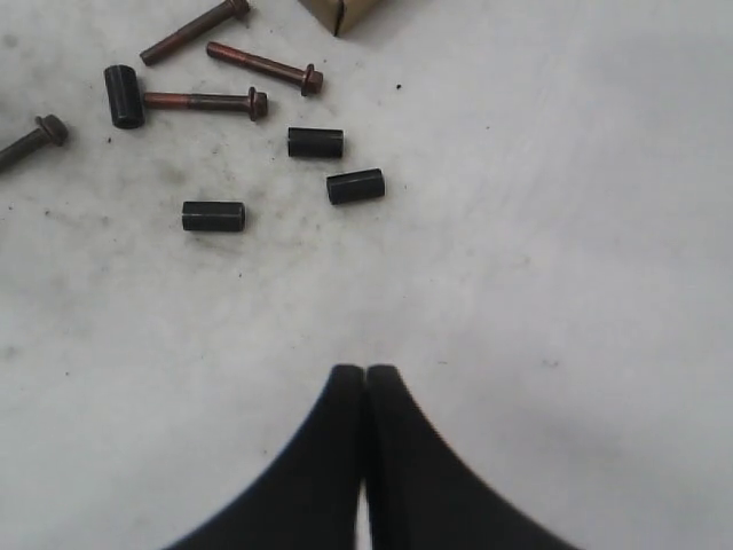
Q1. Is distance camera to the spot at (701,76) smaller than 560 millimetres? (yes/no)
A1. yes

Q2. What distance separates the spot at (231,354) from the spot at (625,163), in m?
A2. 0.282

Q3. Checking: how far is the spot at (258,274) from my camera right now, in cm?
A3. 34.2

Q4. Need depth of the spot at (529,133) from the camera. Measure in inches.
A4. 14.7

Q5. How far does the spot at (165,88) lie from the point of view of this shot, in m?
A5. 0.351

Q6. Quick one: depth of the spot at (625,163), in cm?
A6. 37.7

